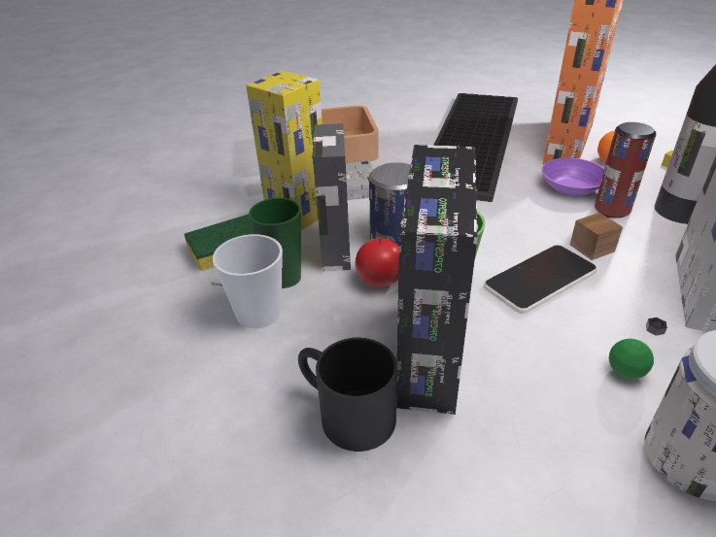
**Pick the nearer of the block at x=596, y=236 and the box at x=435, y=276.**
The box is nearer.

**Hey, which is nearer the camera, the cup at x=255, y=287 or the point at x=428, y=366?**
Pretty sure it's the point at x=428, y=366.

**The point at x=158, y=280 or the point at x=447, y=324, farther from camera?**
The more distant is the point at x=158, y=280.

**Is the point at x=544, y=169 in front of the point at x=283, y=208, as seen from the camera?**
no

